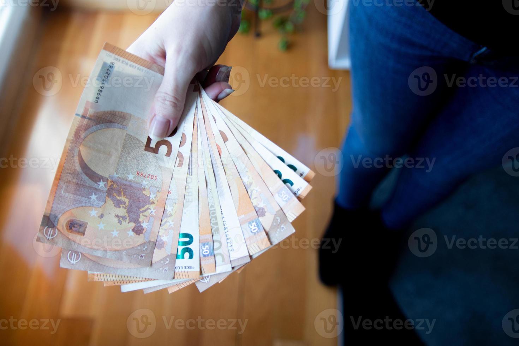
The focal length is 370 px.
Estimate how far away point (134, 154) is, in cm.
25.4
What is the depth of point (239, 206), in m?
0.261
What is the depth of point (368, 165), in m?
0.342
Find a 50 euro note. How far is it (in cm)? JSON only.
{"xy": [112, 166], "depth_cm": 24.9}
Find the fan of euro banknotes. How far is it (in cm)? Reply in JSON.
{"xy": [165, 186], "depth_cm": 25.6}
